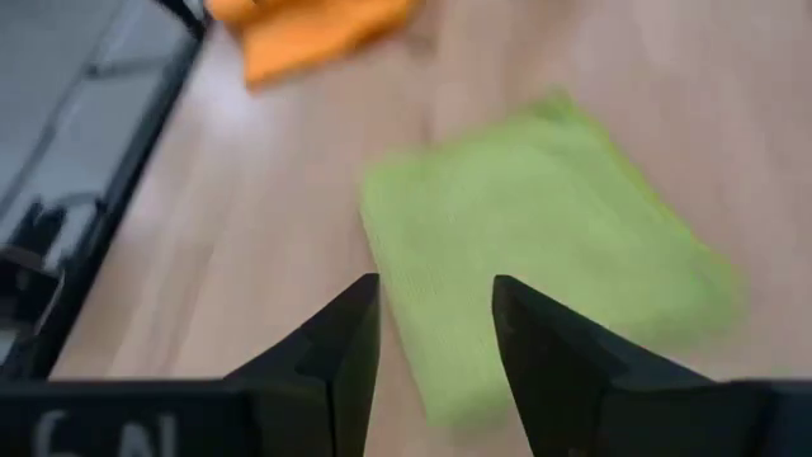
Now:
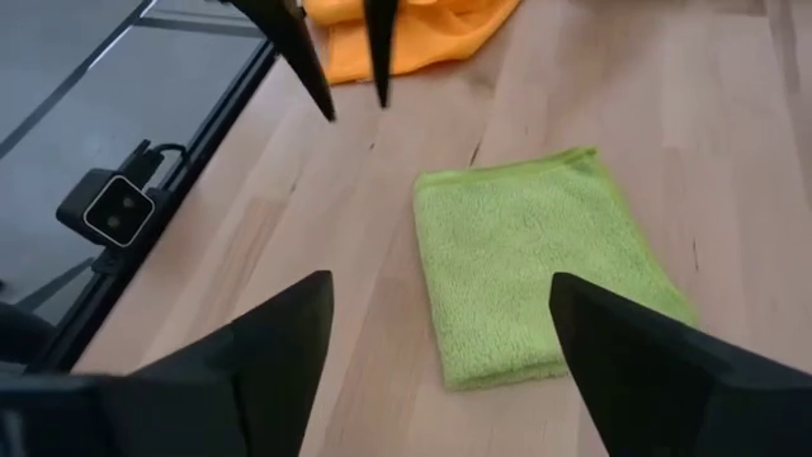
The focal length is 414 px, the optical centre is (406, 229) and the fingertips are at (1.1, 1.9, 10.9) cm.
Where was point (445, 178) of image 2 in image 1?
[395, 166]
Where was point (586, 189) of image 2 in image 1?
[567, 144]
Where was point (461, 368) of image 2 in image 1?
[444, 401]
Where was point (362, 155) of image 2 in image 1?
[298, 162]
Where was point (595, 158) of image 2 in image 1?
[571, 103]
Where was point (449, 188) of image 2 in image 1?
[401, 180]
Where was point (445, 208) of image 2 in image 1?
[399, 206]
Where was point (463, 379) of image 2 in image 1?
[448, 412]
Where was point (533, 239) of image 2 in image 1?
[510, 218]
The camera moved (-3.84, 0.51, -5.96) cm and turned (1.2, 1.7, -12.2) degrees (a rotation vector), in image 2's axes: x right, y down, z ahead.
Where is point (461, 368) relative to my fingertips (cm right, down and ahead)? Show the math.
Same point in image 1: (444, 401)
Lens distortion: small
With the camera's turn undone = (444, 401) rotated by (-1.2, -1.7, 12.2) degrees = (394, 414)
Shift in x = 394 − 461 = -67 px
Pixels from centre = 394 − 406 = -12 px
Depth = (focal length × move right − pixels from centre × move ahead) / shift = (414 × (-3.84) − (-12) × (-5.96)) / (-67) = (-1589.76 − 71.52) / (-67) = -1661.28 / (-67) = 24.8 cm
Right of the camera = (x − centre x) × depth / focal length = (461 − 406) × 24.8 / 414 = 3.3 cm
Down from the camera = (y − centre y) × depth / focal length = (368 − 229) × 24.8 / 414 = 8.3 cm
Offset = (right, down, depth) − fingertips = (3.3, 8.3, 24.8) − (1.1, 1.9, 10.9) = (2.2, 6.4, 13.9) cm
Would the fingertips close on that exact spot? no
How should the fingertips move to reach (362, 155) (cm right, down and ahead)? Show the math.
Same point in image 1: (298, 162)
Lens distortion: small
With the camera's turn undone = (298, 162) rotated by (-1.2, -1.7, 12.2) degrees = (301, 148)
Shift in x = 301 − 362 = -61 px
Pixels from centre = 301 − 406 = -105 px
Depth = (focal length × move right − pixels from centre × move ahead) / shift = (414 × (-3.84) − (-105) × (-5.96)) / (-61) = (-1589.76 − 625.8) / (-61) = -2215.56 / (-61) = 36.3 cm
Right of the camera = (x − centre x) × depth / focal length = (362 − 406) × 36.3 / 414 = -3.9 cm
Down from the camera = (y − centre y) × depth / focal length = (155 − 229) × 36.3 / 414 = -6.5 cm
Offset = (right, down, depth) − fingertips = (-3.9, -6.5, 36.3) − (1.1, 1.9, 10.9) = (-5.0, -8.4, 25.4) cm
Would the fingertips close on that exact spot? no
